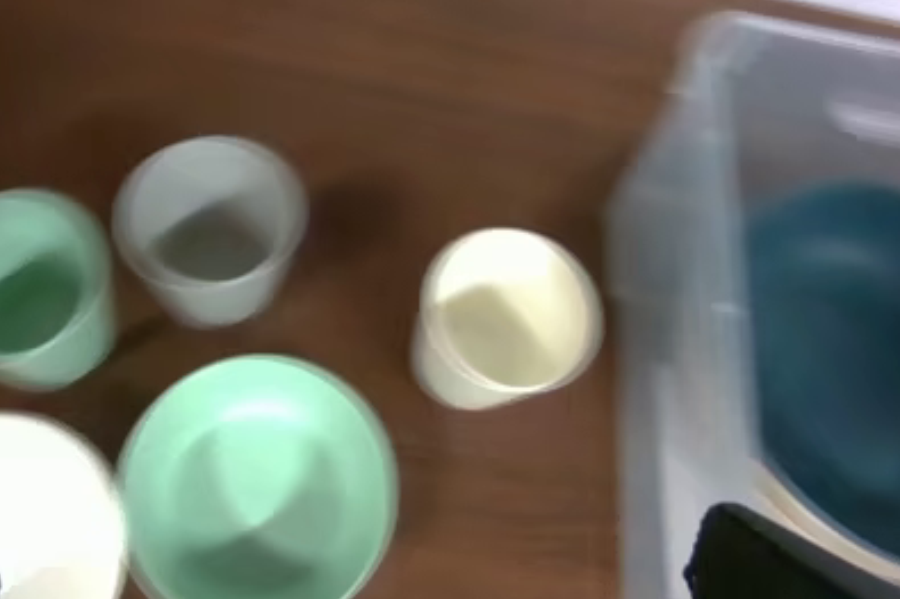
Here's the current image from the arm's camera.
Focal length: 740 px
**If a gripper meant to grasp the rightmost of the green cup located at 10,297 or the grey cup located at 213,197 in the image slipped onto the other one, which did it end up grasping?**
the green cup

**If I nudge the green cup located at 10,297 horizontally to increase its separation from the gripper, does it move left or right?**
left

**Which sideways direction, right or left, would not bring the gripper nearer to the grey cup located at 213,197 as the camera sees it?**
right

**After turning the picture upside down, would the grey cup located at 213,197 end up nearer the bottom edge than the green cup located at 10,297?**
yes

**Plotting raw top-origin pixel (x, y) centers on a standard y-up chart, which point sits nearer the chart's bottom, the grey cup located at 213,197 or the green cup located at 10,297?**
the grey cup

